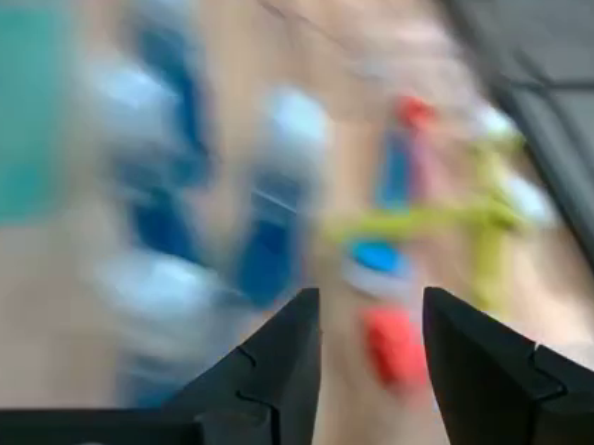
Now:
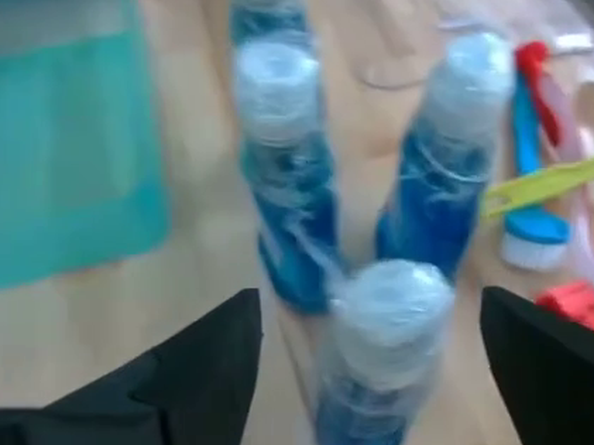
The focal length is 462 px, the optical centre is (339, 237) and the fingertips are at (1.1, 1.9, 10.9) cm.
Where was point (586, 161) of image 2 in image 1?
[431, 211]
